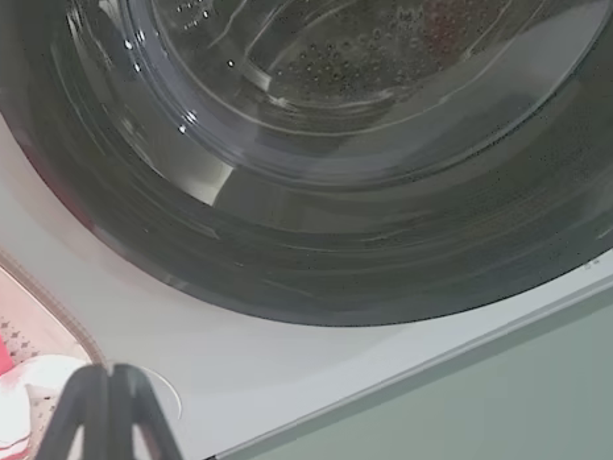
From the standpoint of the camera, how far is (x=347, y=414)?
67.4 centimetres

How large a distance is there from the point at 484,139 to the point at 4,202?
38.1 centimetres

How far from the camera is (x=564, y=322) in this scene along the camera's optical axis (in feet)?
2.008

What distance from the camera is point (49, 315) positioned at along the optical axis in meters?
0.546

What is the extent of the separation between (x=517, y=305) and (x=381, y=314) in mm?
124

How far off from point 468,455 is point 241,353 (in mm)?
262

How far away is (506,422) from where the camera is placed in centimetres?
66.8

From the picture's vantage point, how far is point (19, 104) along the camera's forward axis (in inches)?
18.12

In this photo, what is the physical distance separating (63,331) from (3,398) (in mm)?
83

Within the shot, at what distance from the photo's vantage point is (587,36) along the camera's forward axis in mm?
470

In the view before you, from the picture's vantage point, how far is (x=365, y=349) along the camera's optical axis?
1.999ft

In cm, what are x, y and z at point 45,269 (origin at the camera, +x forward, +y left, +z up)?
(57.6, 24.0, -3.2)

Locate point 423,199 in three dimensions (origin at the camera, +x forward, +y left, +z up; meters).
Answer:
(0.510, -0.080, 0.019)

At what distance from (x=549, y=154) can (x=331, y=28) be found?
0.558ft

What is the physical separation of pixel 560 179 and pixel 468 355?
0.207 m

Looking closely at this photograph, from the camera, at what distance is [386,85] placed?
0.518 m

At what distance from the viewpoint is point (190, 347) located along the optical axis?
615 millimetres

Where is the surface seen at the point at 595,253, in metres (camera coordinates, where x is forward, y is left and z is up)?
(0.502, -0.190, -0.020)
